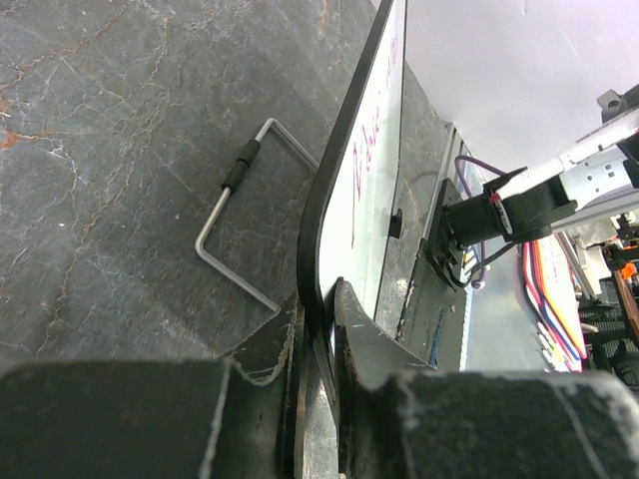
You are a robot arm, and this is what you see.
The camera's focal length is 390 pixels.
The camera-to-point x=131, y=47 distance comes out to 25.0 cm.
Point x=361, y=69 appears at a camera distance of 16.0 cm.
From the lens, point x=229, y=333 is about 23.7 cm away.
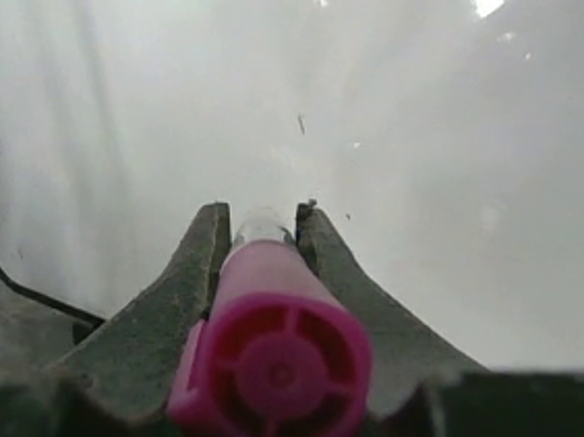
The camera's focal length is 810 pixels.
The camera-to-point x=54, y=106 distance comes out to 33.1 cm.
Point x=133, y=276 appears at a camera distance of 35.6 cm.
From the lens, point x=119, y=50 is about 29.7 cm away.
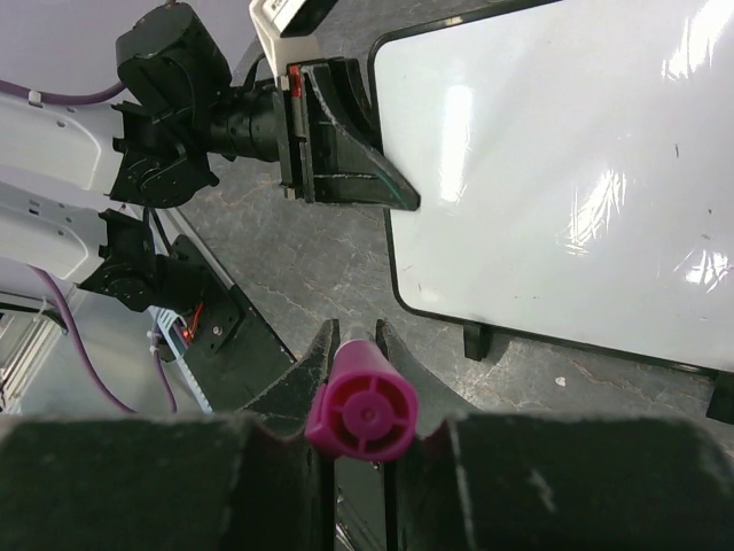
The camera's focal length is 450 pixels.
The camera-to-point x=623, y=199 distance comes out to 24.8 cm.
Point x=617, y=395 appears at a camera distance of 29.5 cm.
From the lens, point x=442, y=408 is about 8.3 cm away.
